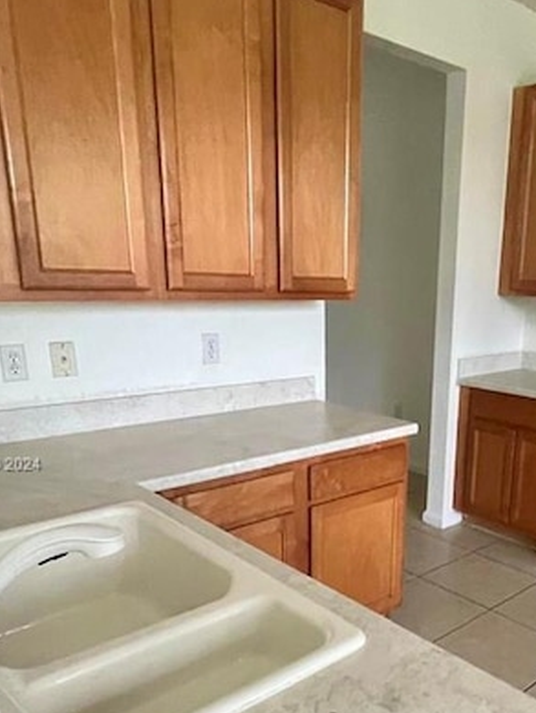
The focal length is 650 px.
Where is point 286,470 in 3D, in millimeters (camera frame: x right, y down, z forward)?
(67, 364, 1990)

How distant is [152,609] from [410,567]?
196 centimetres

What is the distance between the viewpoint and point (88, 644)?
4.23 ft

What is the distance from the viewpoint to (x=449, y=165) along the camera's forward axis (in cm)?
336

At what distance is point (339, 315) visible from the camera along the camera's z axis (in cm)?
497

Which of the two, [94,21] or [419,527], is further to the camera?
[419,527]

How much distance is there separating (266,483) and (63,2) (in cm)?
130

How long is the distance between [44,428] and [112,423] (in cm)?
21

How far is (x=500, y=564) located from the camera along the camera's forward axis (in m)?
2.98

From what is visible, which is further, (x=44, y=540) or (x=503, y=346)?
(x=503, y=346)

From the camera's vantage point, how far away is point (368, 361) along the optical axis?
4.70m

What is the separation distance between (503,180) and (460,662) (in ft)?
10.3

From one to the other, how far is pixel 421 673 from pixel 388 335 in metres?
3.82

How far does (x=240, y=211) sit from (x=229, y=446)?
722 mm

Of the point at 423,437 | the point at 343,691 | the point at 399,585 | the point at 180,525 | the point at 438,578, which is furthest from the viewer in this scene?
the point at 423,437

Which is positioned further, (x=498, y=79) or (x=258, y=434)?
(x=498, y=79)

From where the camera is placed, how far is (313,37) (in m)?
2.26

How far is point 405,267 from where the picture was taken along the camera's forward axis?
435 centimetres

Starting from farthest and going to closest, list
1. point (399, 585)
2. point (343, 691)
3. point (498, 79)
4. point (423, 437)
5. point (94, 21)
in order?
point (423, 437)
point (498, 79)
point (399, 585)
point (94, 21)
point (343, 691)

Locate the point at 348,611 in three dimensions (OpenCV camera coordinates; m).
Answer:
(0.13, 0.40, 0.96)

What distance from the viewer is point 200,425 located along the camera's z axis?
231cm

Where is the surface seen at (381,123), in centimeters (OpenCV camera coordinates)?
(78, -146, 447)

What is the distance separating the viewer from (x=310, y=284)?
2.32 m
